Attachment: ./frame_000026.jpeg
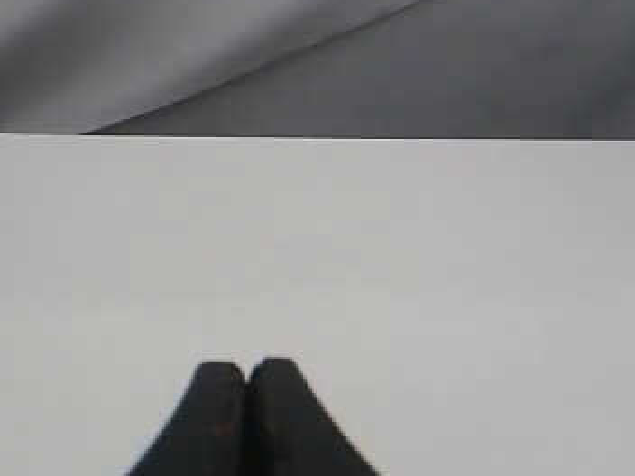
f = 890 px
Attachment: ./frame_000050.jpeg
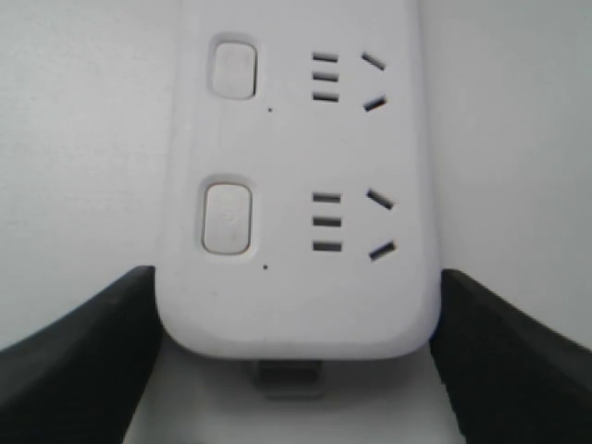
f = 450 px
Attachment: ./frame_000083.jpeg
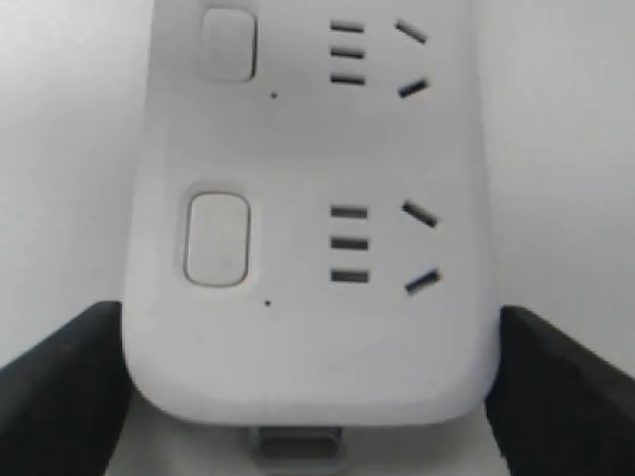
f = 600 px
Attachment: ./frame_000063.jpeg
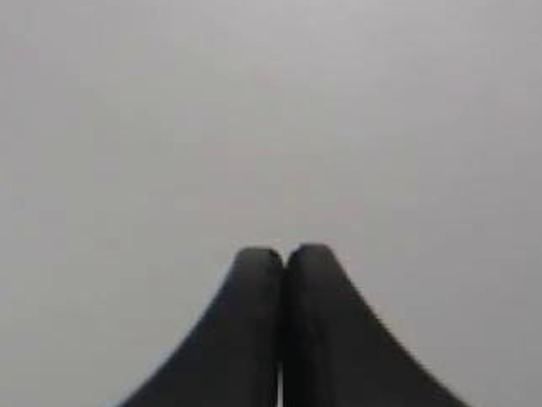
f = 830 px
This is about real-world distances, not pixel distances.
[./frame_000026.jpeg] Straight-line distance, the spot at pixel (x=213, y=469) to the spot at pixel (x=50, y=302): forty-two centimetres.
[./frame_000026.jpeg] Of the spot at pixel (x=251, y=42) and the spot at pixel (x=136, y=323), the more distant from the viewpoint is the spot at pixel (x=251, y=42).
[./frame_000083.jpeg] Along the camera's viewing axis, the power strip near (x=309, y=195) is eleven centimetres out.
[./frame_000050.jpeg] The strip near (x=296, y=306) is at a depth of ten centimetres.
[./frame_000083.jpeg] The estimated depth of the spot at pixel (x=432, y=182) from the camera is eleven centimetres.
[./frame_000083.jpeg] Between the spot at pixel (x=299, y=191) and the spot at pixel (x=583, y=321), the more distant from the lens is the spot at pixel (x=583, y=321).
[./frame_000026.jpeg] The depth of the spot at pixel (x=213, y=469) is nine centimetres.
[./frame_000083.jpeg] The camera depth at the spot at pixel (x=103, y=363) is eleven centimetres.
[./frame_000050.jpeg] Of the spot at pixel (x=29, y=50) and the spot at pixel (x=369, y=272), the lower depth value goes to the spot at pixel (x=369, y=272).
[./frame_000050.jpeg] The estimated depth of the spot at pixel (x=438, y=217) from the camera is fourteen centimetres.
